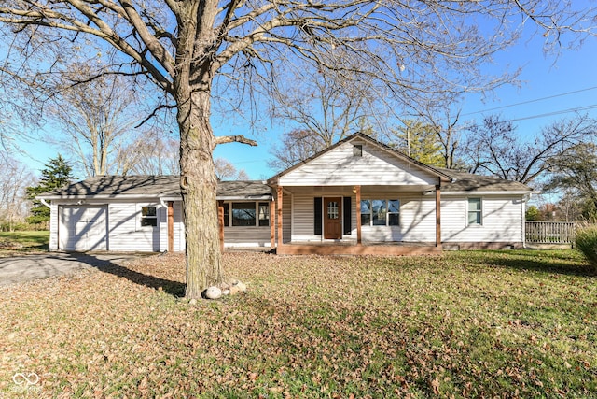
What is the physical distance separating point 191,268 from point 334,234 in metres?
10.2

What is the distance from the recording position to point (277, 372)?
132 inches

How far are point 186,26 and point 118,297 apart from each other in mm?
5758

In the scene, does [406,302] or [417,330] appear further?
[406,302]

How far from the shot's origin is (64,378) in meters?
3.30

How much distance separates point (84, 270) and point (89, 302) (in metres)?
4.41

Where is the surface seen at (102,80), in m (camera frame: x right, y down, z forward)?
(-5.37, -3.24, 8.15)

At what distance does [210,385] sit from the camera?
3.14 m

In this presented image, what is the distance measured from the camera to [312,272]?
29.4 feet

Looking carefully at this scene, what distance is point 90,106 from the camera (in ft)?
28.0

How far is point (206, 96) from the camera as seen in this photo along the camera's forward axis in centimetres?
649

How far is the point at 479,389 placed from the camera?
9.91ft

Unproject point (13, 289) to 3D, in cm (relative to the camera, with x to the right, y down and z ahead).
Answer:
(-689, 216, 720)

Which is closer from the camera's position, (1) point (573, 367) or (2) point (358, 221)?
(1) point (573, 367)

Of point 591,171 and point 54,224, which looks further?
point 591,171

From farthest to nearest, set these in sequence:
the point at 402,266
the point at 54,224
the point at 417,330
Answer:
the point at 54,224 > the point at 402,266 > the point at 417,330

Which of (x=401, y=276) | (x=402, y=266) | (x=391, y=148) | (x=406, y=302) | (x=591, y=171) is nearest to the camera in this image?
(x=406, y=302)

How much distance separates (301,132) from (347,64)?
79.1 ft

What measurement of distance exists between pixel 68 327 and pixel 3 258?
462 inches

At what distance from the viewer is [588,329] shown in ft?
14.7

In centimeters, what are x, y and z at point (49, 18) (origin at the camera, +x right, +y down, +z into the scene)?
(-535, -390, 641)

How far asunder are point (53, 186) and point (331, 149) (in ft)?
111

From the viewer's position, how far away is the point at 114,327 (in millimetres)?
4672
